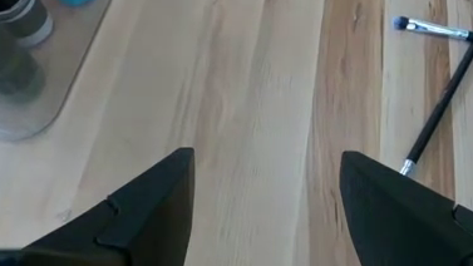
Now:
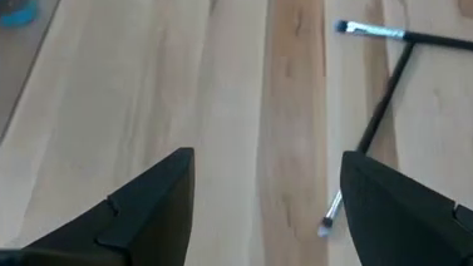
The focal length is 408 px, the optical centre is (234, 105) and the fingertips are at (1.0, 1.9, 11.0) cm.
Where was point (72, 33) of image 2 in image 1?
[129, 14]
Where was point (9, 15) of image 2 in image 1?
out of view
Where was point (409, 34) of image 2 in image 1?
out of view
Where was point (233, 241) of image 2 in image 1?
[279, 233]
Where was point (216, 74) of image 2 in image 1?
[269, 64]
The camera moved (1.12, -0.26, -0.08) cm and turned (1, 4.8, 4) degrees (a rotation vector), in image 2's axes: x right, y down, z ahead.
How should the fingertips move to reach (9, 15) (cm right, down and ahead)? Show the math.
Match in image 1: out of view, so can't triangulate
Depth ≈ 28.8 cm
Right of the camera ≈ -16.1 cm
Down from the camera ≈ -6.4 cm
From the fingertips = (right, down, depth) - fingertips = (-16.1, -6.4, 28.8) - (1.0, 1.9, 11.0) = (-17.1, -8.3, 17.8) cm
Between the fingers? no
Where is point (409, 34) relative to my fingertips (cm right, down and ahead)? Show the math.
Match in image 1: out of view, so can't triangulate
Depth ≈ 29.2 cm
Right of the camera = (x - centre x) × depth / focal length = (409 - 234) × 29.2 / 408 = 12.5 cm
Down from the camera = (y - centre y) × depth / focal length = (34 - 105) × 29.2 / 408 = -5.1 cm
From the fingertips = (right, down, depth) - fingertips = (12.5, -5.1, 29.2) - (1.0, 1.9, 11.0) = (11.5, -7.0, 18.2) cm
Between the fingers? no
